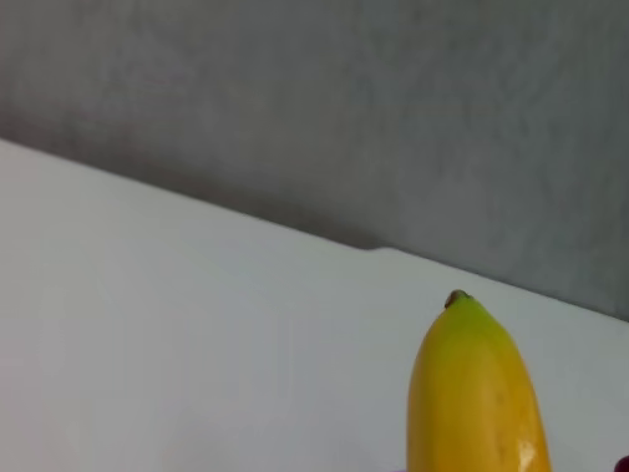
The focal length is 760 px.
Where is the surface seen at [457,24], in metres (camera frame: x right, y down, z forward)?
(0.118, -0.175, 0.625)

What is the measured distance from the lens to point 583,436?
21.94 inches

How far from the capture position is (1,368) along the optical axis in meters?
0.330

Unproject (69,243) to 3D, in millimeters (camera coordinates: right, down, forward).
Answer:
(-142, 4, 442)

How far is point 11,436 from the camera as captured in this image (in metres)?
0.302

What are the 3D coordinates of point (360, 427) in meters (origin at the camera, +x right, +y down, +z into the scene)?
(0.026, 0.108, 0.428)

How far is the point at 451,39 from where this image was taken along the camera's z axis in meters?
0.630

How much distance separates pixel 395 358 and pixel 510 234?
0.277 metres

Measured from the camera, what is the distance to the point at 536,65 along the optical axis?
0.658m

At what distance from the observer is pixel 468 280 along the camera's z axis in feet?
2.444

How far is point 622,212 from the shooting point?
2.519ft

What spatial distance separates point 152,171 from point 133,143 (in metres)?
0.030

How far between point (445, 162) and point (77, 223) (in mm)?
350

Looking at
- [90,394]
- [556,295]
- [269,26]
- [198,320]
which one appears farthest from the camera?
[556,295]

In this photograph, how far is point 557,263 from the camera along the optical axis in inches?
30.92

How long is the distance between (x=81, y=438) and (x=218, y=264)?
207 millimetres

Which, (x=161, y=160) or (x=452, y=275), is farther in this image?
(x=452, y=275)

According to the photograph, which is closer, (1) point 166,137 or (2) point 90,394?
(2) point 90,394

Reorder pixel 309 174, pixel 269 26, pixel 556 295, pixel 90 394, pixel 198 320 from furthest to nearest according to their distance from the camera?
pixel 556 295
pixel 309 174
pixel 269 26
pixel 198 320
pixel 90 394

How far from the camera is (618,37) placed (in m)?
0.660

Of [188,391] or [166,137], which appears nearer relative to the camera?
[188,391]

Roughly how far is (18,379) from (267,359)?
150 mm

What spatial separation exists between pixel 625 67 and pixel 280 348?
427 millimetres
